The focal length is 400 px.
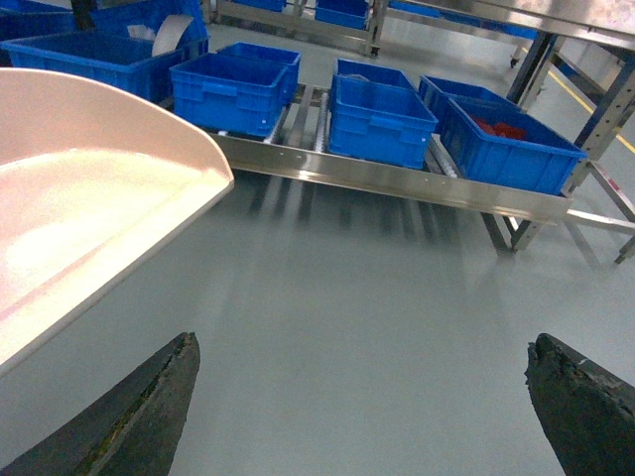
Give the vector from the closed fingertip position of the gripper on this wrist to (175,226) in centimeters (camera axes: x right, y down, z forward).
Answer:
(-10.6, -3.5, 16.0)

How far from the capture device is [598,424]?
7.7 cm

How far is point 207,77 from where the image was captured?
122.0cm

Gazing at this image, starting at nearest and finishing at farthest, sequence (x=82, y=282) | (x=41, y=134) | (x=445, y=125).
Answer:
(x=82, y=282) → (x=41, y=134) → (x=445, y=125)

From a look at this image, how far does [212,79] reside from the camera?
122.5cm

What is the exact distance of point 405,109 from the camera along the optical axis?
5.122 feet

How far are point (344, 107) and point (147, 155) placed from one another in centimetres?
98.7

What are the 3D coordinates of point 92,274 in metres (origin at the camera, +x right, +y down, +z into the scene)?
(-0.129, 0.016, 0.222)

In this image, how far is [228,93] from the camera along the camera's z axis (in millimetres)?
1248

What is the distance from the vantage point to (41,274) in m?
0.231

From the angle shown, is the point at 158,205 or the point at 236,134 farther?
the point at 236,134

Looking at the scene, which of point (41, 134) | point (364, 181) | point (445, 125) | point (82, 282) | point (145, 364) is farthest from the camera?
point (445, 125)

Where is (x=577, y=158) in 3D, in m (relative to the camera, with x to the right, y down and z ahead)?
(0.796, -0.275, 1.240)

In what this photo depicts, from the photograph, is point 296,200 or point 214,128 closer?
point 214,128

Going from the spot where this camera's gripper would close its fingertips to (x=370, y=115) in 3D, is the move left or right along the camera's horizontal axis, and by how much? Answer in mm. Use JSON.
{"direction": "right", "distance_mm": 134}

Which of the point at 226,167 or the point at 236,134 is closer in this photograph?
the point at 226,167

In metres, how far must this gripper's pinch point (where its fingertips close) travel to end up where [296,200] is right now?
1.638

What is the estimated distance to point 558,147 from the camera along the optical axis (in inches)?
53.09

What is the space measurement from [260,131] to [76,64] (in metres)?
0.559

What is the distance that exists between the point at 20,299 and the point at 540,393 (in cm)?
22.8

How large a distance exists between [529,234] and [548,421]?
170.2 centimetres

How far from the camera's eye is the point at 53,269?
0.772ft

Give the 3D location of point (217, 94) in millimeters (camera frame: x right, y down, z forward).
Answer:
(-334, -478, 1256)

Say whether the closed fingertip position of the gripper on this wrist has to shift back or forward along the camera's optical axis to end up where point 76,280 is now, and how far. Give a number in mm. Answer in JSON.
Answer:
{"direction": "forward", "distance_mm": 115}

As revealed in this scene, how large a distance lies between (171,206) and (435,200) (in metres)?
1.164

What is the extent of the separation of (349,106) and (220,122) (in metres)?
0.432

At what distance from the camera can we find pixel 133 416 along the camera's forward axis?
0.235 feet
